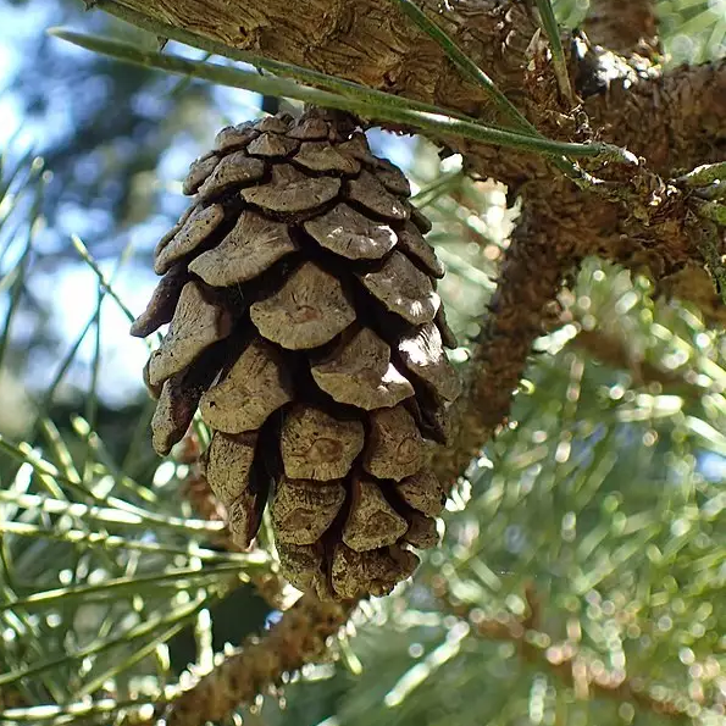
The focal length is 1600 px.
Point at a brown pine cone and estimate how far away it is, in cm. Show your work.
Position in the image: (308, 349)
Edge pixels: (267, 118), (352, 594)
Apparent size = √((352 − 267)² + (594 − 118)²) = 484 px
Real size ≈ 6.3 cm
Distance = focal length × real size ÷ apparent size = 1600 × 6.3 ÷ 484 = 20.8 cm
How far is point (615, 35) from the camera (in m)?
0.273
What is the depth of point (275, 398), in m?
0.203
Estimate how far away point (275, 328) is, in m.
0.202
